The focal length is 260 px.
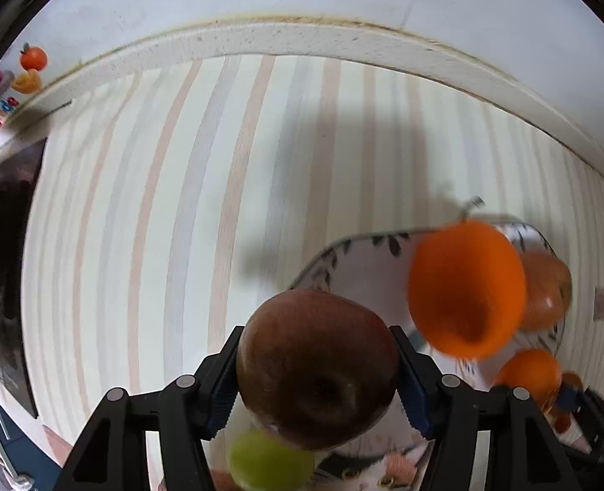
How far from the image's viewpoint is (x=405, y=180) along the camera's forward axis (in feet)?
0.641

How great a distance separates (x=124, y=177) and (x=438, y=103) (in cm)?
31.5

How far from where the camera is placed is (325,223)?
0.190 m

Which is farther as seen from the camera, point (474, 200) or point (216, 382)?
point (474, 200)

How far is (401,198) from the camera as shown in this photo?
19.3 cm

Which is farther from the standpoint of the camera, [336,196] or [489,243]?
[336,196]

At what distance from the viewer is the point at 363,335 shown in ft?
0.261

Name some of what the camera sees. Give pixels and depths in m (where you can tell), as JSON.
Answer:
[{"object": "striped cloth", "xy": [188, 229], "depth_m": 0.190}, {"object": "pale wall ledge", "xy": [315, 39], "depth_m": 0.190}, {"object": "cat-print mat", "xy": [369, 477], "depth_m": 0.158}, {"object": "dark red apple", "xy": [315, 368], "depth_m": 0.074}, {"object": "dark slab", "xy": [7, 250]}]

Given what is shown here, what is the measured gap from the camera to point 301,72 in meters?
0.210

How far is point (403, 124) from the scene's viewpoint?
203 millimetres

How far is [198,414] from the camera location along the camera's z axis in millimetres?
61

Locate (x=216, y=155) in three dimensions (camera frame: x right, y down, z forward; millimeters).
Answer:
(-71, -75, 198)

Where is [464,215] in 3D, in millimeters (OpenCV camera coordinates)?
(140, -28, 192)

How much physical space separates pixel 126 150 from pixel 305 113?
6.97 inches

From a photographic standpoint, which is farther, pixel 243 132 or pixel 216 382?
pixel 243 132

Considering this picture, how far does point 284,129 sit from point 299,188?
56 mm

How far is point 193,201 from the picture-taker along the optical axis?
7.58 inches
